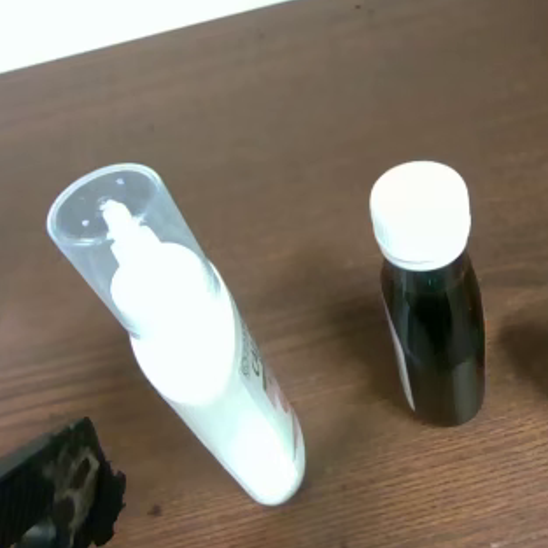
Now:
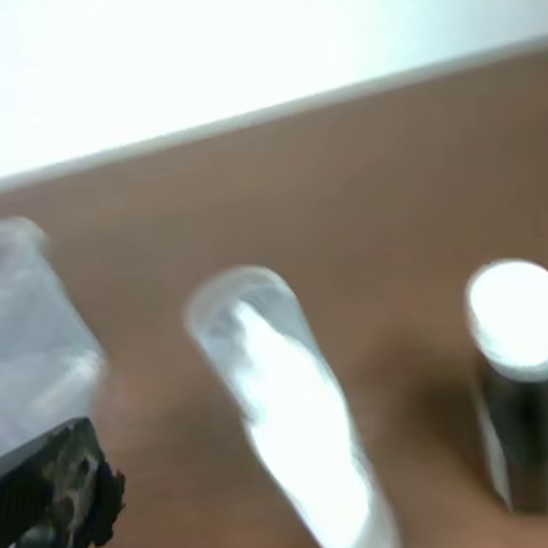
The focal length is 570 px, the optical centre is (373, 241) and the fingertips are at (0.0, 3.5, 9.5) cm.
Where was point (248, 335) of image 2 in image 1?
[113, 235]
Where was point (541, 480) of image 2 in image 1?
[449, 387]
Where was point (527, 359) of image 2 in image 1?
[433, 263]
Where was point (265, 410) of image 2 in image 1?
[140, 320]
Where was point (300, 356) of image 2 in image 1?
[178, 260]
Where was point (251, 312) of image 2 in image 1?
[120, 212]
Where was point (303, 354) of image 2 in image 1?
[182, 259]
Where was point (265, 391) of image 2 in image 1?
[137, 298]
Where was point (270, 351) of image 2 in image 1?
[142, 252]
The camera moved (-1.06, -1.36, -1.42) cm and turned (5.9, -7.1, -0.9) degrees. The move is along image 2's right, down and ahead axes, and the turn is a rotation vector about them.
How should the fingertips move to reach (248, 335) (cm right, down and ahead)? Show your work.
In image 1: (113, 235)
Lens distortion: small
Without the rotation = (113, 235) rotated by (-5.9, 7.1, 0.9) degrees = (193, 289)
Disparity in x = 193 - 248 = -55 px
Pixels from centre = 193 - 373 = -180 px
Depth = (focal length * move right - pixels from centre * move ahead) / disparity = (570 * (-1.06) - (-180) * (-1.42)) / (-55) = (-604.2 - 255.6) / (-55) = -859.8 / (-55) = 15.6 cm
Right of the camera = (x - centre x) * depth / focal length = (248 - 373) * 15.6 / 570 = -3.4 cm
Down from the camera = (y - centre y) * depth / focal length = (335 - 241) * 15.6 / 570 = 2.6 cm
Offset = (right, down, depth) - fingertips = (-3.4, 2.6, 15.6) - (0.0, 3.5, 9.5) = (-3.4, -0.9, 6.1) cm
Would closing now pinch that exact spot? no
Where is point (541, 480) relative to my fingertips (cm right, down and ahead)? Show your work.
In image 1: (449, 387)
Lens distortion: small
Without the rotation = (449, 387) rotated by (-5.9, 7.1, 0.9) degrees = (523, 458)
Disparity in y = 458 - 480 = -22 px
Pixels from centre = 458 - 241 = 217 px
Depth = (focal length * move down - pixels from centre * move ahead) / disparity = (570 * (-1.36) - 217 * (-1.42)) / (-22) = (-775.2 - (-308.14)) / (-22) = -467.06 / (-22) = 21.2 cm
Right of the camera = (x - centre x) * depth / focal length = (541 - 373) * 21.2 / 570 = 6.2 cm
Down from the camera = (y - centre y) * depth / focal length = (480 - 241) * 21.2 / 570 = 8.9 cm
Offset = (right, down, depth) - fingertips = (6.2, 8.9, 21.2) - (0.0, 3.5, 9.5) = (6.2, 5.4, 11.7) cm
Would closing now pinch that exact spot? no
